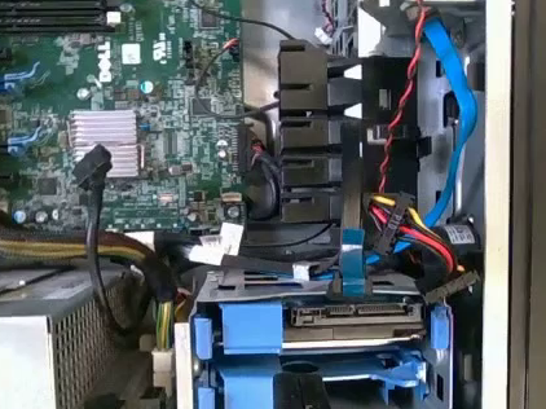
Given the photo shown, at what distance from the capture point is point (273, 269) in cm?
28.6

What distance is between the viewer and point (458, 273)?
21.2 cm

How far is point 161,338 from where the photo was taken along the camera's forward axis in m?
0.279

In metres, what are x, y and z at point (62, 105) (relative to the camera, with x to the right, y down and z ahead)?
(-0.144, -0.067, 0.351)

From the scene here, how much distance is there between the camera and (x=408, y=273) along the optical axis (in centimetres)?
27.9

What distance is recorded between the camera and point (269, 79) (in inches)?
14.51

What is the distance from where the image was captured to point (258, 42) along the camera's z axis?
36.8 cm

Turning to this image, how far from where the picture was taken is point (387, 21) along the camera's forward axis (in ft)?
0.831

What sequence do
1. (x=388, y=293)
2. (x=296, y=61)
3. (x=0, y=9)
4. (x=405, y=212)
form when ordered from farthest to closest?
(x=0, y=9) → (x=296, y=61) → (x=388, y=293) → (x=405, y=212)

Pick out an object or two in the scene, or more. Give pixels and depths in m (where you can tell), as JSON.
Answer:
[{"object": "heatsink", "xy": [101, 130], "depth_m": 0.343}, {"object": "disk", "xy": [355, 315], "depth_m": 0.228}, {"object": "cables", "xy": [415, 211]}]

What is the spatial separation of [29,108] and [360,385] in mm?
281

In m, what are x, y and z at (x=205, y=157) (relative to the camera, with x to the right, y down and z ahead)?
(-0.047, -0.032, 0.358)

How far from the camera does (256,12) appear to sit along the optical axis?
37.0 centimetres

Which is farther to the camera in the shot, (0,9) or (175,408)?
(0,9)

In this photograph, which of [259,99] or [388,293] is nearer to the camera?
[388,293]

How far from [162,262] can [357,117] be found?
13.7cm

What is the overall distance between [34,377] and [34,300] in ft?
0.151
